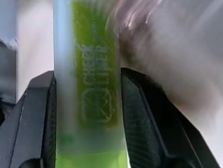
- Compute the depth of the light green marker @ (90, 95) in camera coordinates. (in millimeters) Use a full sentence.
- The picture puts the light green marker @ (90, 95) at a depth of 89 millimetres.
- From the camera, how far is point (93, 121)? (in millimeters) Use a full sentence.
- From the lens, point (93, 121) is about 88 millimetres away.
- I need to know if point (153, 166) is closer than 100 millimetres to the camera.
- Yep
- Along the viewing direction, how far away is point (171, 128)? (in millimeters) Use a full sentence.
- The depth of point (171, 128) is 68 millimetres.
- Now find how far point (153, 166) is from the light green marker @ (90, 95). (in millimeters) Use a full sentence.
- The actual distance between the light green marker @ (90, 95) and point (153, 166) is close to 33 millimetres.
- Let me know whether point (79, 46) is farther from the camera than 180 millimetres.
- Nope
